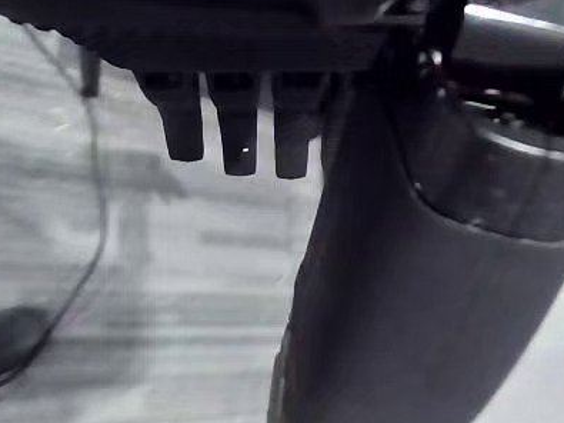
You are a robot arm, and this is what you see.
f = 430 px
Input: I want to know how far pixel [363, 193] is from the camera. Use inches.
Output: Pixel [363, 193] sits about 2.6 in away.
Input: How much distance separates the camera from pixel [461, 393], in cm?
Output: 7.8 cm or so.
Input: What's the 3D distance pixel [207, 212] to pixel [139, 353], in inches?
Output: Around 9.3 in, point to point.
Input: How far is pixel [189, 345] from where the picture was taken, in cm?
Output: It's roughly 67.5 cm from the lens.
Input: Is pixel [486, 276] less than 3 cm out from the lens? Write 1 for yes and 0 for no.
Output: 0
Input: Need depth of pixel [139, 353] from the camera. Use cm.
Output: 64.2 cm.
